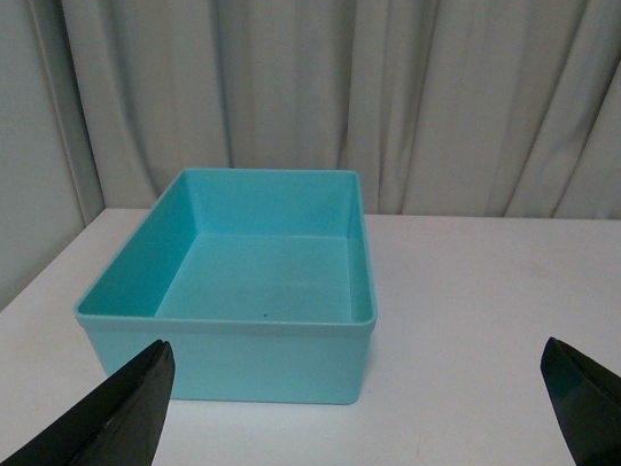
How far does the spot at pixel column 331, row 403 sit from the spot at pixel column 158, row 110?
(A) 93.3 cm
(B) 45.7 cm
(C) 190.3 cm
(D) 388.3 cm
(B)
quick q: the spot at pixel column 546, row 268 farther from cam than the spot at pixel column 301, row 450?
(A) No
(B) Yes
(B)
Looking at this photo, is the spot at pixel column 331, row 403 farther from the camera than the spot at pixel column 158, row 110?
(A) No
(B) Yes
(A)
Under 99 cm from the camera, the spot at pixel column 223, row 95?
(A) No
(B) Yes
(B)
